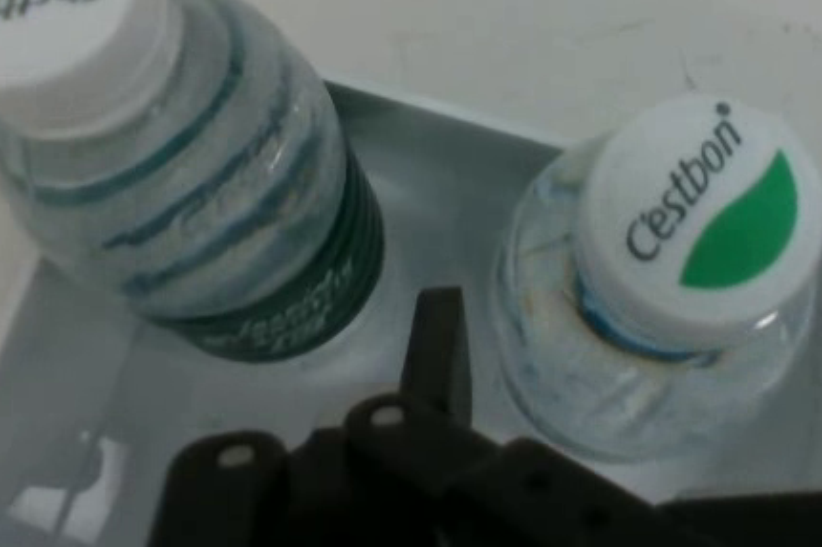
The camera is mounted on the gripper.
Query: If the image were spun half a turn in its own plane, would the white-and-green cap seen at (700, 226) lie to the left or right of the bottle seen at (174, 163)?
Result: left
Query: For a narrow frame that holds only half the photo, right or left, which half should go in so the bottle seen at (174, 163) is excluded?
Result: right
